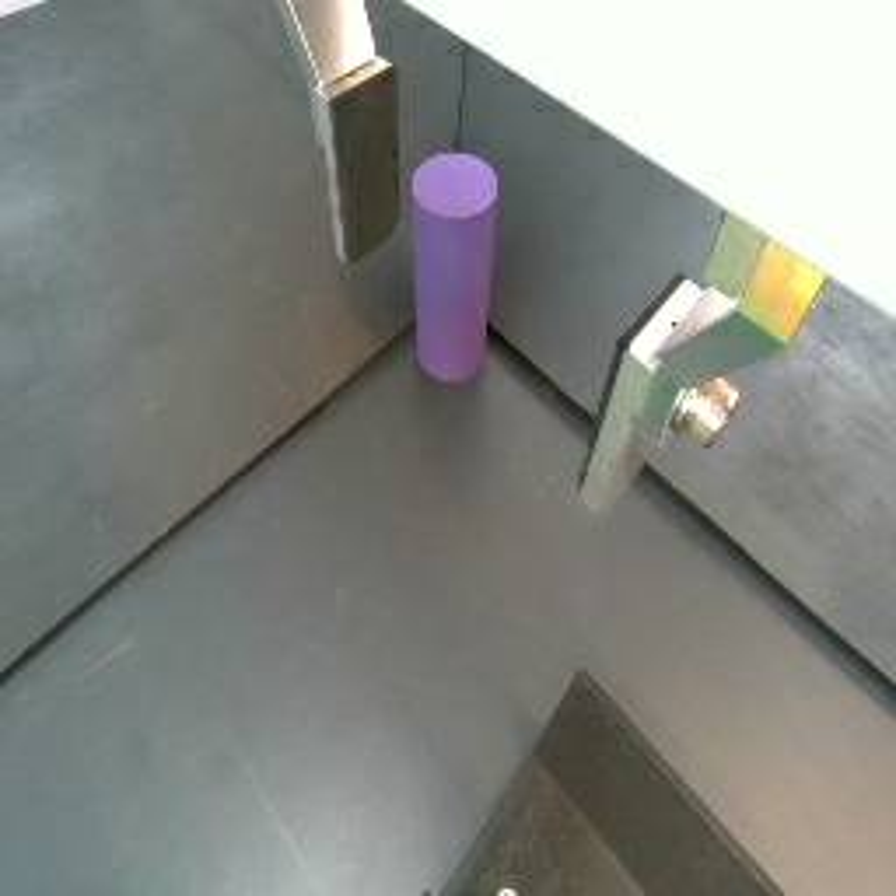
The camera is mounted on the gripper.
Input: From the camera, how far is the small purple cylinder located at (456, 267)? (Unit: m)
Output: The camera is 0.32m from the small purple cylinder located at (456, 267).
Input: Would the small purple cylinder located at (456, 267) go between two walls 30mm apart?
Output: nope
